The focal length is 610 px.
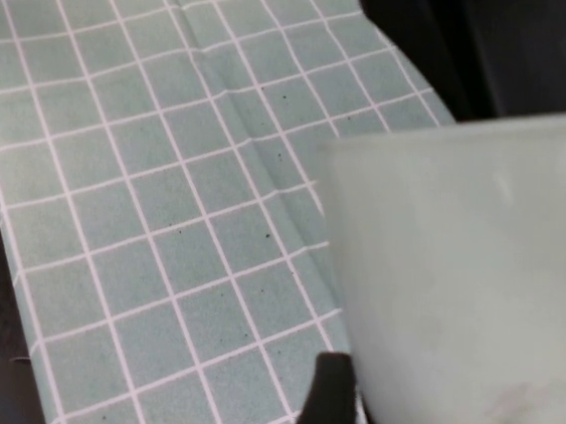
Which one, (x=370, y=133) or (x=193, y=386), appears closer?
(x=193, y=386)

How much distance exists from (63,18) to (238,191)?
0.719ft

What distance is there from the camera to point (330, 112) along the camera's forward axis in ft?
1.636

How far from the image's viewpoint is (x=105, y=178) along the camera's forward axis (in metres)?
0.442

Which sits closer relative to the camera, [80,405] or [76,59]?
[80,405]

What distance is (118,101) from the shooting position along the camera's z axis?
478 mm

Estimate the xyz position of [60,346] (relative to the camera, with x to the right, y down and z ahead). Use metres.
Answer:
(-0.138, 0.083, 0.377)

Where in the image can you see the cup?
(474, 281)

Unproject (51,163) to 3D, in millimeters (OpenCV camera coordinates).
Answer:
(-167, -35, 444)

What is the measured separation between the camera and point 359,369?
10.5cm

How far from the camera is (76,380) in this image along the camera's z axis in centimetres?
36.8

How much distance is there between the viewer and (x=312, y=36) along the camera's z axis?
21.11 inches

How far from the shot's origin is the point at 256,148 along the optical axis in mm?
473

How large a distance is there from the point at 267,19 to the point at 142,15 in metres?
0.107

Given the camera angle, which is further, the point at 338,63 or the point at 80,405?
the point at 338,63

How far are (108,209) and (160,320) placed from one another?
9.2 centimetres

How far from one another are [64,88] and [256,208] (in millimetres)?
180

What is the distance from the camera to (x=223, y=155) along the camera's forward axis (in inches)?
18.28
